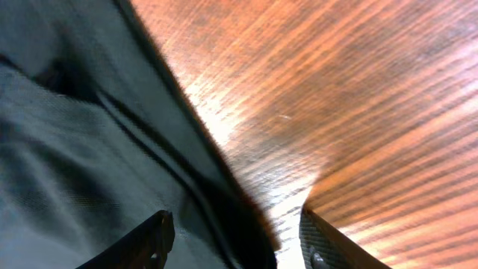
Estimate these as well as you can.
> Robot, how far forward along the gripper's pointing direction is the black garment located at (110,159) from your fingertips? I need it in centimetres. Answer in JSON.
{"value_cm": 2.2}
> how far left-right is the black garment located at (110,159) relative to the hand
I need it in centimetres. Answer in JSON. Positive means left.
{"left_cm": 5.7}
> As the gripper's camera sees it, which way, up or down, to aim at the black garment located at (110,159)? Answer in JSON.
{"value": "up"}
